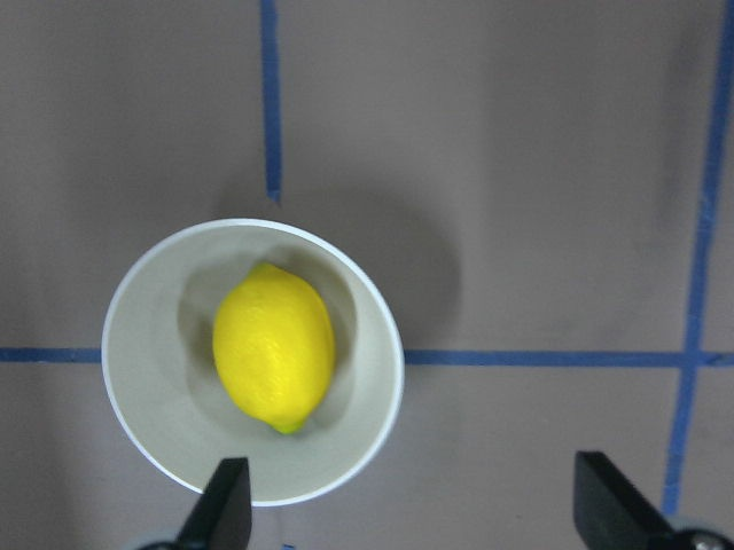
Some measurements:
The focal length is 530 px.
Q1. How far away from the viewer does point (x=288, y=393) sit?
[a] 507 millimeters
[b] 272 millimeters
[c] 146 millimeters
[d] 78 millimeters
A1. [b] 272 millimeters

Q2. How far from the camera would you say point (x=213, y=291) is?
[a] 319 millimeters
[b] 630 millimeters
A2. [a] 319 millimeters

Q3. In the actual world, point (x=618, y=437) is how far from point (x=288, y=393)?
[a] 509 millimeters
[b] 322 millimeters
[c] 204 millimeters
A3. [c] 204 millimeters

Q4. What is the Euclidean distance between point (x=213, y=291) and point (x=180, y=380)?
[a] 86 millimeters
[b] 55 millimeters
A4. [b] 55 millimeters

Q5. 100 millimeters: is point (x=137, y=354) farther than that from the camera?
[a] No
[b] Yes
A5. [b] Yes

